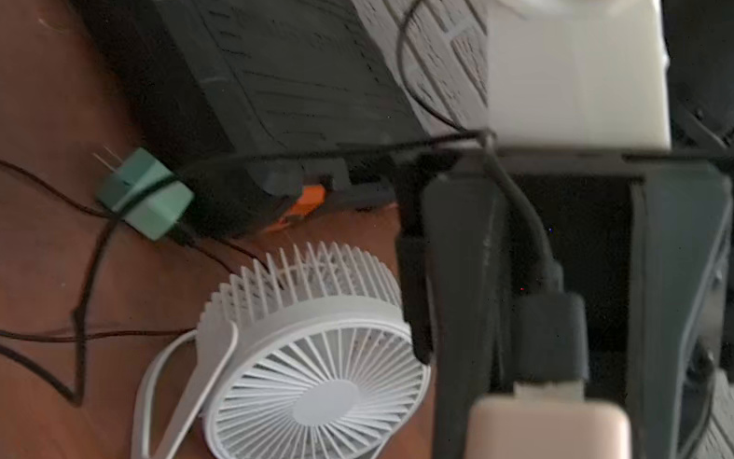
Q: Tell me the distance from the viewpoint to the spot at (223, 74). Roughly is fine.
A: Around 458 millimeters.
Q: Find the distance between the spot at (223, 74) and the spot at (244, 242). Roughly is fine.
A: approx 117 millimeters
Q: Quick one: the spot at (267, 430) or the spot at (275, 38), which is farther out from the camera?
A: The spot at (275, 38), by depth.
Q: Find the distance between the spot at (275, 38) and the spot at (267, 430). Roughly is fine.
A: About 309 millimeters apart.
Q: I need to know which is nearer the camera, the spot at (107, 249) or the spot at (244, 242).
A: I'd say the spot at (107, 249).
Q: Please tell me the depth of the spot at (406, 389) as seen from the camera. Roughly is fine.
A: Depth: 398 millimeters.
Q: How far is the spot at (262, 295) from where the picture was taken? Roughly is fine.
A: Close to 350 millimeters.
Q: The spot at (107, 249) from the spot at (406, 389), distance? Roughly is fine.
A: Close to 193 millimeters.
